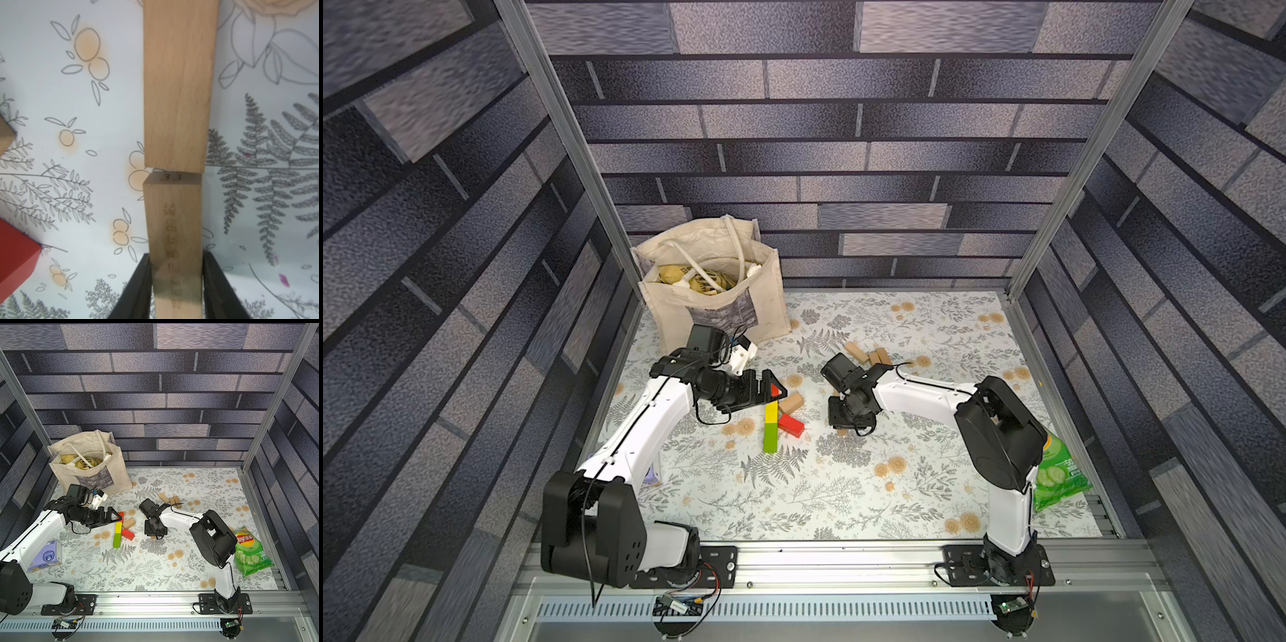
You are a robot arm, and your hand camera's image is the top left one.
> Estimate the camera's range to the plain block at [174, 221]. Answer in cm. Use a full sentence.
Seen from the camera, the plain block at [174, 221] lies at a depth of 7.8 centimetres.
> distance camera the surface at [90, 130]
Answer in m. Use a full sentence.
The distance from the camera to the surface at [90, 130] is 0.094 metres.
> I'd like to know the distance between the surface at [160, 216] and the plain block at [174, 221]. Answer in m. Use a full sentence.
A string stretched from the surface at [160, 216] to the plain block at [174, 221] would measure 0.006 metres.
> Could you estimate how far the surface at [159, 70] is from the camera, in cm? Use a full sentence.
Seen from the camera, the surface at [159, 70] lies at a depth of 6.4 centimetres.
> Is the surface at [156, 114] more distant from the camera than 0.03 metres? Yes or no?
Yes.
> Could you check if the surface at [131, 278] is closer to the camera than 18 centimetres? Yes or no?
Yes.
